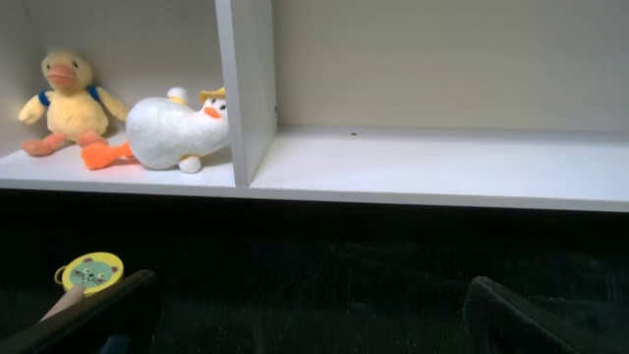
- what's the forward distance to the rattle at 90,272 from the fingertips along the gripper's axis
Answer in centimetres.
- Around 15.1 centimetres forward.
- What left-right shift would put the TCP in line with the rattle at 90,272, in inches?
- About 8.5 inches to the left.
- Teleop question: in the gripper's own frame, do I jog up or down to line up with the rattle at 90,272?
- Go down.
